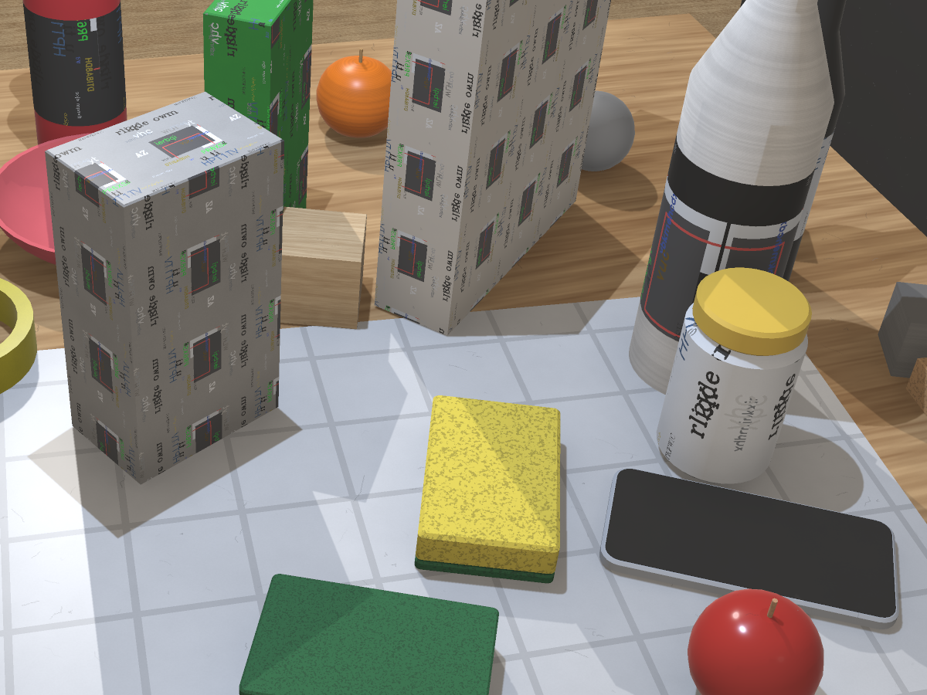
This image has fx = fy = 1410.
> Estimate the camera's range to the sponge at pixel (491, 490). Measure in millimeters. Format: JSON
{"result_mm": 712}
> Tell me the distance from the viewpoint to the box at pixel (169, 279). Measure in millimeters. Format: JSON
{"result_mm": 664}
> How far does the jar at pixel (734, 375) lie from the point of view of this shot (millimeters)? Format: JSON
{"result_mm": 716}
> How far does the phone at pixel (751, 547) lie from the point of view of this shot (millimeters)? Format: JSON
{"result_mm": 723}
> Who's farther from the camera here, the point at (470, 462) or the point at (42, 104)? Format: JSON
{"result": "point at (42, 104)"}
